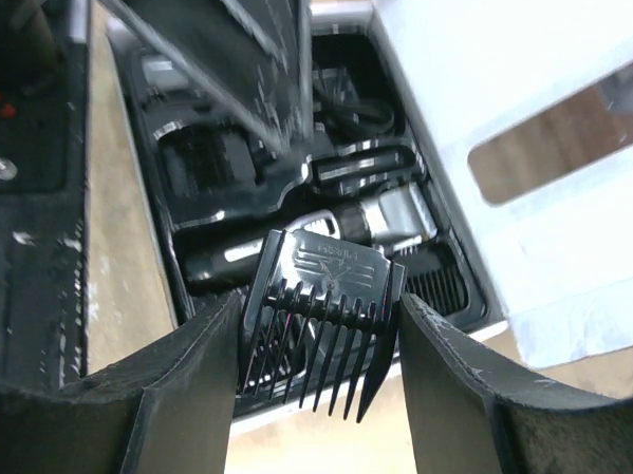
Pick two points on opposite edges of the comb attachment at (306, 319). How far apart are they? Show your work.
Physical size ≈ 4.7 cm
Opposite edges: (246, 305), (395, 341)
Apparent size = √((395 - 246)² + (341 - 305)²) = 153 px
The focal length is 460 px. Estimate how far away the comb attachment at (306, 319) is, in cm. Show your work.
Depth = focal length · physical size / apparent size = 460 · 4.7 / 153 = 14.1 cm
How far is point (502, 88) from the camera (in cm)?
31.0
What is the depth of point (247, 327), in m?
0.133
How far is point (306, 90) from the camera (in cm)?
15.5
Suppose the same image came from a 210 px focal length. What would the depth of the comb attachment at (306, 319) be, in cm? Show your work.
Depth = focal length · physical size / apparent size = 210 · 4.7 / 153 = 6.5 cm
